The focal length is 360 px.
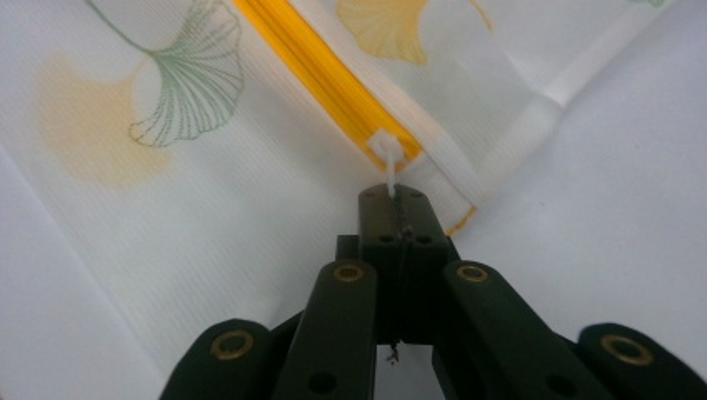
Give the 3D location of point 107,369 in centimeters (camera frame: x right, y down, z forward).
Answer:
(-7.0, 4.8, 10.2)

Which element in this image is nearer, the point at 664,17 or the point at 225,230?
the point at 225,230

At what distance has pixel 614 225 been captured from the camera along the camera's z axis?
0.443ft

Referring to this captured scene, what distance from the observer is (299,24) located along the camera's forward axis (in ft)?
0.41

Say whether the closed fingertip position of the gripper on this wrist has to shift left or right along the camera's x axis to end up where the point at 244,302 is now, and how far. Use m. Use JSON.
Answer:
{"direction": "left", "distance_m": 0.037}

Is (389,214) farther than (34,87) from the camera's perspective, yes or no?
No

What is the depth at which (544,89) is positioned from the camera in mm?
147

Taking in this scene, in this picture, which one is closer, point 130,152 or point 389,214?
point 389,214

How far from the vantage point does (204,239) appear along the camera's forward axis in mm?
118

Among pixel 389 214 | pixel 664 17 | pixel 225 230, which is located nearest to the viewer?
pixel 389 214

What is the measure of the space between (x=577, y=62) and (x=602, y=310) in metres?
0.10

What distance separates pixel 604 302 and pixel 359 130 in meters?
0.10

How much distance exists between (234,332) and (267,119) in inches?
2.88

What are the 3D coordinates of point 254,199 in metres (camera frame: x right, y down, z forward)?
(-0.028, 0.000, 0.104)

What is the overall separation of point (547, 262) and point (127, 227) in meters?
0.14

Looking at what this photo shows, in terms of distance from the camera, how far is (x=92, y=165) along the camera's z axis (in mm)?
121

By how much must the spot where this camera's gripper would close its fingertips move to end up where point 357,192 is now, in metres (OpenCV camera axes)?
(-0.007, -0.009, 0.001)

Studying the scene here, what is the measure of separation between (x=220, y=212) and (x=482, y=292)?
8.9 centimetres

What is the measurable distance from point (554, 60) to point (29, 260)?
7.99 inches

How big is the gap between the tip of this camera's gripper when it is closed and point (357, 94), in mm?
42

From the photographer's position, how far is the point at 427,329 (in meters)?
0.08

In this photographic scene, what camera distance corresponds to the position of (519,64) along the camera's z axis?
0.496ft

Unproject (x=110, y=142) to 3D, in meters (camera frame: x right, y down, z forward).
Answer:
(-0.083, -0.020, 0.124)

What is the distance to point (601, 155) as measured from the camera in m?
0.14

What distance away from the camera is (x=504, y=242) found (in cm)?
12.8

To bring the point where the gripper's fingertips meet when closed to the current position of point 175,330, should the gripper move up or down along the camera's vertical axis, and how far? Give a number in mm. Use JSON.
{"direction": "down", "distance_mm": 33}

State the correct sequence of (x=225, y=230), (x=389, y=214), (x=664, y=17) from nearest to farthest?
(x=389, y=214) < (x=225, y=230) < (x=664, y=17)
